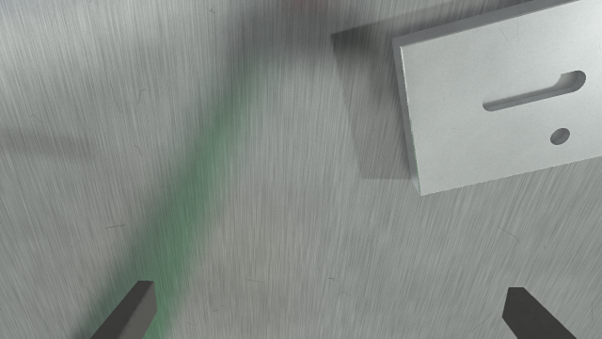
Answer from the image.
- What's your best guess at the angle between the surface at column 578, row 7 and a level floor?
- Around 0 degrees.
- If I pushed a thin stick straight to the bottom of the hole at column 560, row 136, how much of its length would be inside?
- Around 0.4 cm.
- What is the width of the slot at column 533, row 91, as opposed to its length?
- Around 0.9 cm.
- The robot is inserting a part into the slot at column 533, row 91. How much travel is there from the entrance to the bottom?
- Around 0.5 cm.
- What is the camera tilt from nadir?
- Around 30 degrees.
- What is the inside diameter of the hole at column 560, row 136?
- Around 0.8 cm.
